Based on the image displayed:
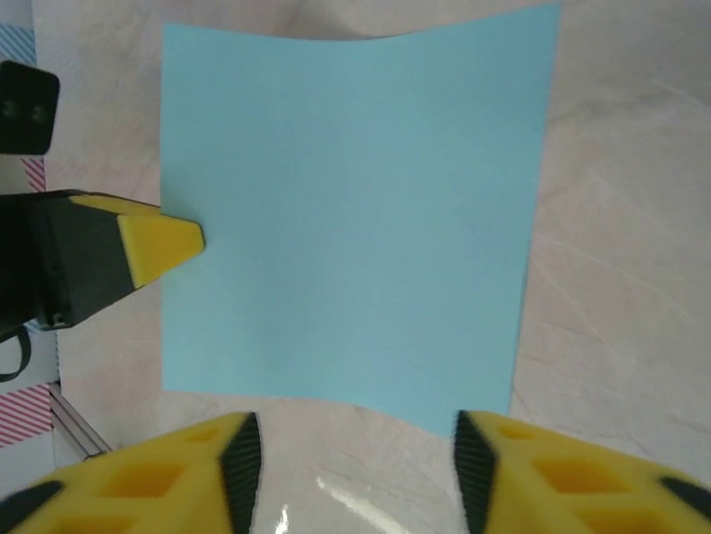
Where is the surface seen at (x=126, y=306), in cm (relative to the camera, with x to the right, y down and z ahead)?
(-23.7, 4.0, 45.9)

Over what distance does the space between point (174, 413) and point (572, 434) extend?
35.2 cm

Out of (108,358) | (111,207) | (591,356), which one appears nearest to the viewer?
(591,356)

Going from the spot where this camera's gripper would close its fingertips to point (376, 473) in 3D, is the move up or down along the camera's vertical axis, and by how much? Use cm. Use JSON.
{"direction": "down", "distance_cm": 8.1}

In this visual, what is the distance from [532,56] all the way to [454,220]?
0.071 metres

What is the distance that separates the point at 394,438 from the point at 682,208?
16.8 cm

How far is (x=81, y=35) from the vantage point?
46.1 cm

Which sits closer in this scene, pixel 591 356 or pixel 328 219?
pixel 591 356

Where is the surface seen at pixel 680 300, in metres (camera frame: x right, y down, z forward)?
(0.111, 0.011, 0.145)

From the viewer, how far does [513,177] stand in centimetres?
17.7

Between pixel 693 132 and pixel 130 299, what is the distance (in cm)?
46.6

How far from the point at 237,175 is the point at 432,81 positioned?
0.357 feet

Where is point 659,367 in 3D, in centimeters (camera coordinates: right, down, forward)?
(10.8, 3.5, 15.1)

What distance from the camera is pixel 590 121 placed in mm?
157

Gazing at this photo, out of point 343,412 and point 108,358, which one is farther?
point 108,358

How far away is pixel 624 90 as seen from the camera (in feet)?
0.488

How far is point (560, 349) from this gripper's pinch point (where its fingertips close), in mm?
114

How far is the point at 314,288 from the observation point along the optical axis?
0.802ft

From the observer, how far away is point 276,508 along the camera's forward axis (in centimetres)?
31.5

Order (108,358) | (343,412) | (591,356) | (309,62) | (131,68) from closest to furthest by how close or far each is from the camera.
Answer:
(591,356) < (309,62) < (343,412) < (131,68) < (108,358)

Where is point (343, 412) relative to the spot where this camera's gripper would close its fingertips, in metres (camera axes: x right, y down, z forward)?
(-0.005, 0.050, 0.165)

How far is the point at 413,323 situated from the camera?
0.716ft

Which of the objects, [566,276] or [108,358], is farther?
[108,358]

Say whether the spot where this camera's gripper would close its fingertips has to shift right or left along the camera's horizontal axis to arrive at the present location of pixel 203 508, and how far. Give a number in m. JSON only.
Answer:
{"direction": "left", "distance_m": 0.023}

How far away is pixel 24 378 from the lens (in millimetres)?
670

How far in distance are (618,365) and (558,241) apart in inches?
1.98

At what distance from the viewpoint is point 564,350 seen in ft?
0.562
